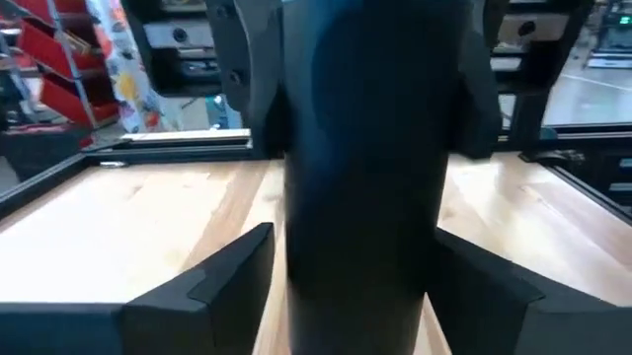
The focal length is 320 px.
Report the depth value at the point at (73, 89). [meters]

2.238m.

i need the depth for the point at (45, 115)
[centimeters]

236.5cm.

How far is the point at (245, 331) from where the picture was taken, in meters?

0.073m.

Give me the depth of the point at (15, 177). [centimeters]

238.0cm.

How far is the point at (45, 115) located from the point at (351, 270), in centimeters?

310.6cm.

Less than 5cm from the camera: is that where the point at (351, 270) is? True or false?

False.

